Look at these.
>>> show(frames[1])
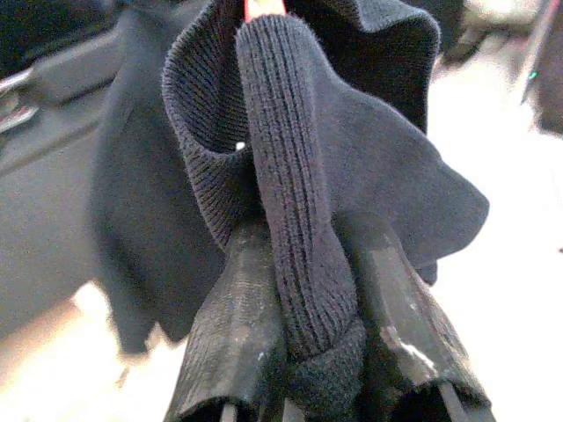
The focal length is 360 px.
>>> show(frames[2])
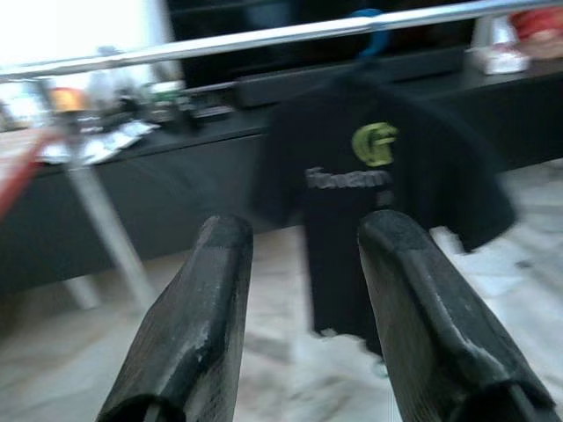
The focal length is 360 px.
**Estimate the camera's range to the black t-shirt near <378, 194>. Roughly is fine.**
58 centimeters

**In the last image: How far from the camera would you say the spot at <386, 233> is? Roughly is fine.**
8 centimeters

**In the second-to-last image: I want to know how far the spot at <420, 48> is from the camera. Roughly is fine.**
11 centimeters

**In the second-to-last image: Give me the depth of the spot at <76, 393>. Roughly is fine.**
85 centimeters

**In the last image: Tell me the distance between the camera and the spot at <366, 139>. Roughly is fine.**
55 centimeters

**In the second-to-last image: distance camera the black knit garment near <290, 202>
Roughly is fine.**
6 centimeters

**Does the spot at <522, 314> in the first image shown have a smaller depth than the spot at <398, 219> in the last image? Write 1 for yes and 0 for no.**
0

